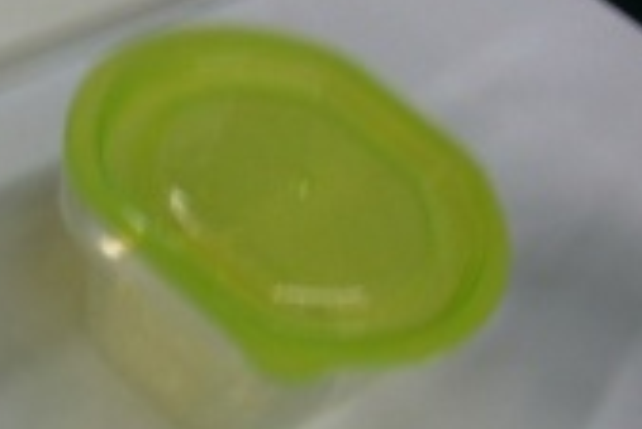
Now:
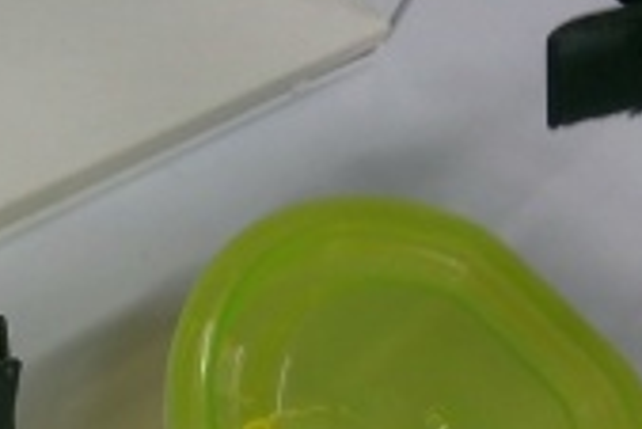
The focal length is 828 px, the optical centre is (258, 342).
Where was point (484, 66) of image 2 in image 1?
out of view
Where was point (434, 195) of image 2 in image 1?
hidden
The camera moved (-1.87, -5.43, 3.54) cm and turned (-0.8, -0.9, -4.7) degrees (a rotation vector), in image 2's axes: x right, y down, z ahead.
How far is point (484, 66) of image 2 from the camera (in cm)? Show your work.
Match in image 1: out of view, so can't triangulate
Depth: about 35.5 cm
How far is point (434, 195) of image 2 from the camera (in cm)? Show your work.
Match in image 1: hidden, so can't triangulate
Depth: about 29.2 cm
